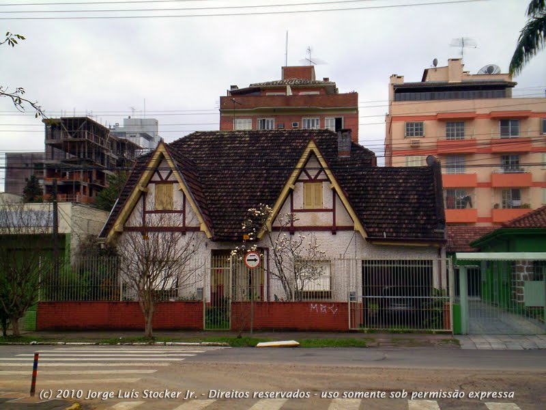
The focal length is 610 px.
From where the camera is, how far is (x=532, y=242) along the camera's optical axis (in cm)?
2444

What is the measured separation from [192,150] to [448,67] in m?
39.8

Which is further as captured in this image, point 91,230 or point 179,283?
point 91,230

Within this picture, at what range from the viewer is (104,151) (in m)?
75.3

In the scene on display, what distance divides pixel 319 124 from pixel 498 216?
18282 mm

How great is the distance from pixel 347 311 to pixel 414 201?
6207mm

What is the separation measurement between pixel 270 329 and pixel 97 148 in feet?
191

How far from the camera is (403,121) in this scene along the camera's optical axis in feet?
182

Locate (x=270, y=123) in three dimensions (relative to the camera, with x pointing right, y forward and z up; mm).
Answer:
(-229, 58156, 7817)

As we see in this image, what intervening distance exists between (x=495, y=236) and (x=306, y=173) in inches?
355

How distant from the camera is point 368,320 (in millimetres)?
21344

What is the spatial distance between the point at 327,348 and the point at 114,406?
30.0 feet

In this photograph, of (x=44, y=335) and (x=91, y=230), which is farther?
(x=91, y=230)

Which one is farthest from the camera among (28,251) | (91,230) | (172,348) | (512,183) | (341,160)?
(512,183)

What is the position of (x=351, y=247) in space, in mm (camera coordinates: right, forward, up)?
(3185, 24516, -1696)

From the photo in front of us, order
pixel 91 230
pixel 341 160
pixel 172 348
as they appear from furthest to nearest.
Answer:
pixel 91 230 > pixel 341 160 > pixel 172 348

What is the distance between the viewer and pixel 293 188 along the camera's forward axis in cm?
2489

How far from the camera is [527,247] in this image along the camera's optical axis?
80.3 ft

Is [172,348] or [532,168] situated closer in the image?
[172,348]

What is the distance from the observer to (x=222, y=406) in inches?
375

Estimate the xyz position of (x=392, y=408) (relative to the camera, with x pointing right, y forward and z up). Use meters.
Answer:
(1.83, 9.30, -3.11)

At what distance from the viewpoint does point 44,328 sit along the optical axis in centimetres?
2308

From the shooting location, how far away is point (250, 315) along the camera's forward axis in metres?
21.9
